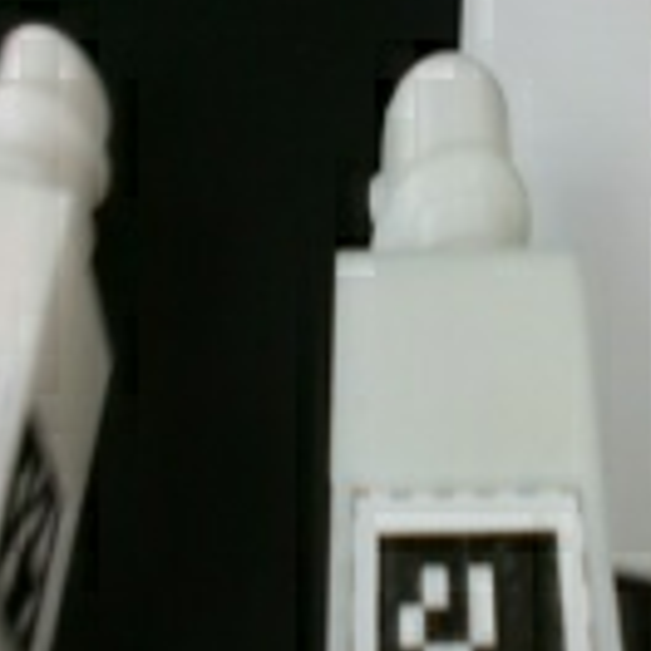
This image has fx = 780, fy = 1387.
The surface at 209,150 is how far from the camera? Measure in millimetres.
approx. 186mm
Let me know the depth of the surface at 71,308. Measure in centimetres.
approx. 14.2cm
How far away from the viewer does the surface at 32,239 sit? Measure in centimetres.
approx. 13.6cm
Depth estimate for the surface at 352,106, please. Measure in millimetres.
approx. 191mm
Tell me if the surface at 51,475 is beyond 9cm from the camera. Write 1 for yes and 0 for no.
1
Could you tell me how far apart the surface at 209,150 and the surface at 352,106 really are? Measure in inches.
approx. 1.4in
